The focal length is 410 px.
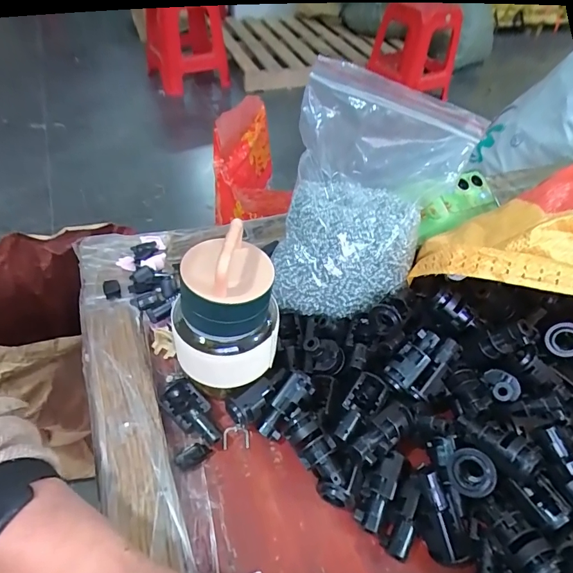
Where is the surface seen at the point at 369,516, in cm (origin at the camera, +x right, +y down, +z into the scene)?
(5.3, 14.7, 26.1)

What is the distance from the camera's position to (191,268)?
0.856 feet

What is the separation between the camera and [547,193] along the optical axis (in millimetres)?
392

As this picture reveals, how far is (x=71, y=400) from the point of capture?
2.009 feet

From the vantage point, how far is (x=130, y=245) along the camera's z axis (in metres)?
0.40

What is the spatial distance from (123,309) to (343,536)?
0.803 ft

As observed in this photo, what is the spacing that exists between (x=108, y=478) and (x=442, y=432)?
223 millimetres

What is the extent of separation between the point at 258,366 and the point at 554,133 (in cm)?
82.5

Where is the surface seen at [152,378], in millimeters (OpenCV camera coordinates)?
(-104, 72, 318)

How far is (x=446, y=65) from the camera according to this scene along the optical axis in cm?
204.4

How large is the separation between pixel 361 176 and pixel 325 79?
0.292 feet

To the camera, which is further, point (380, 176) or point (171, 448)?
point (380, 176)

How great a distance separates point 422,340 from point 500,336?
0.188 feet

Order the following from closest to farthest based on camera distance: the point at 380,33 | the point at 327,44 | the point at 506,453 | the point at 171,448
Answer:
the point at 506,453
the point at 171,448
the point at 380,33
the point at 327,44

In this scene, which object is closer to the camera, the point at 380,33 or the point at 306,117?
the point at 306,117

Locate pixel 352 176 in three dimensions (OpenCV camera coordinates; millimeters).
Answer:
(59, -97, 361)

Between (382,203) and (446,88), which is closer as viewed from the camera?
(382,203)

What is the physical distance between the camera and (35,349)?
1.693ft

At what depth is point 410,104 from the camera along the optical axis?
1.068 ft

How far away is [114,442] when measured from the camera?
279 mm

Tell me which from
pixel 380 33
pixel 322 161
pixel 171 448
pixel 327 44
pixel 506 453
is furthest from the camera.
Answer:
pixel 327 44

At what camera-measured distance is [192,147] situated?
6.084ft
